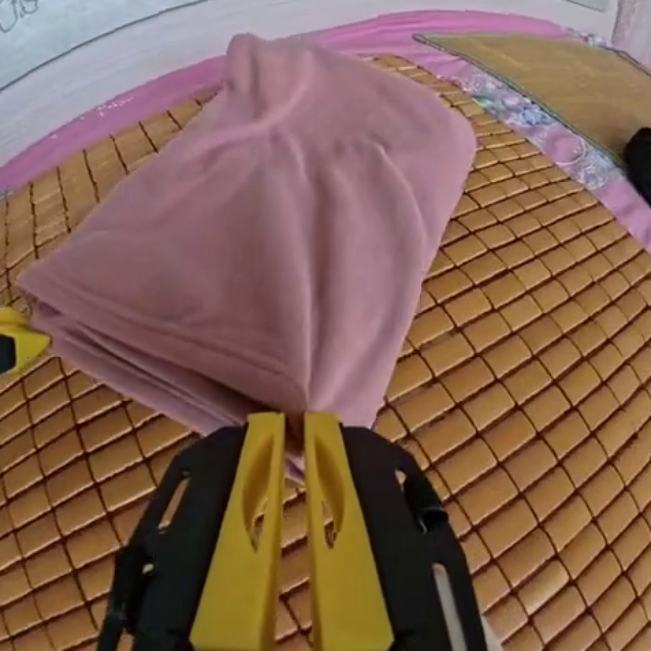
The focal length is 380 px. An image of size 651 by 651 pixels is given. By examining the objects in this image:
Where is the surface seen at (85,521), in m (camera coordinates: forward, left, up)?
(0.189, 0.151, -0.116)

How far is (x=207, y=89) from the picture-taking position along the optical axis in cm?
47.0

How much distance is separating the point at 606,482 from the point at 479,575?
0.386 feet

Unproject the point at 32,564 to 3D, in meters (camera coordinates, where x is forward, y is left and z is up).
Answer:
(0.171, 0.194, -0.146)

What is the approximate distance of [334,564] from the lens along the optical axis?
0.210ft

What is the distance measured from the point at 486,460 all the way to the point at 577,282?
19.3 cm

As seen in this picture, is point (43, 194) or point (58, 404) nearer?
point (58, 404)

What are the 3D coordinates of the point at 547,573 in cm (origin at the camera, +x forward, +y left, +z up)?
(18.1, -14.2, -14.2)

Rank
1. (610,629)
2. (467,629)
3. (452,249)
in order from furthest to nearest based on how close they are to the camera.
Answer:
(452,249)
(610,629)
(467,629)

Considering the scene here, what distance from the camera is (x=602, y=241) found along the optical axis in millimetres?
339

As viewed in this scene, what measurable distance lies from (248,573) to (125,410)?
0.683 ft

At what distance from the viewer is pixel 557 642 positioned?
15.7 cm

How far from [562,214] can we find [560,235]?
3.8 cm

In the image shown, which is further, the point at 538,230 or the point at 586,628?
the point at 538,230

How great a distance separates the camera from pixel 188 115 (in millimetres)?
432

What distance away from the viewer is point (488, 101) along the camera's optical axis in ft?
1.559

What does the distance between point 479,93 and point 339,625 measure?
24.39 inches

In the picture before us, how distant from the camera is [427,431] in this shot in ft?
0.754

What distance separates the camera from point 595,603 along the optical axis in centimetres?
16.8

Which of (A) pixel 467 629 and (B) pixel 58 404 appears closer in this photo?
(A) pixel 467 629

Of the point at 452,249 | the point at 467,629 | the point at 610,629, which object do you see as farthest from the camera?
the point at 452,249

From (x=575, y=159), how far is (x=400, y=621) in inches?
21.43

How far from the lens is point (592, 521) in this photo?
0.198 m
